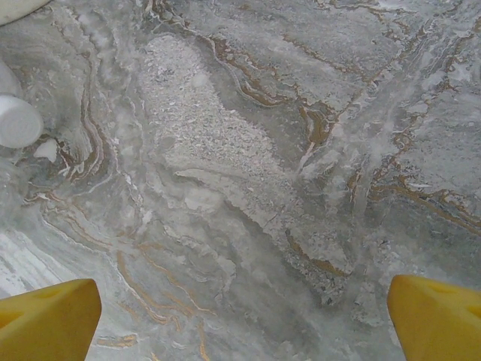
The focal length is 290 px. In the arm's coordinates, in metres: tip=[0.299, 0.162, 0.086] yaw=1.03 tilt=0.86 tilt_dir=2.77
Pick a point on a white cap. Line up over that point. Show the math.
White cap: at (20, 120)
Going straight down, the gripper lands at: (269, 297)
Error right in the picture ~ -0.151 m
Error up in the picture ~ 0.108 m
Picture right, in the arm's axes = (cos(yaw), sin(yaw)) = (cos(1.03), sin(1.03)) = (0.515, 0.857)
Picture up, in the arm's axes = (-sin(yaw), cos(yaw)) = (-0.857, 0.515)
Move = error right * picture right + error up * picture up = -0.151 * (0.515, 0.857) + 0.108 * (-0.857, 0.515) = (-0.170, -0.074) m
Goal = tip + move = (0.299, 0.162) + (-0.170, -0.074) = (0.129, 0.088) m
Distance to move = sqrt((-0.170)**2 + (-0.074)**2) = 0.185 m
Lined up before the move (within 0.02 m)? 0.185 >= 0.02, so no
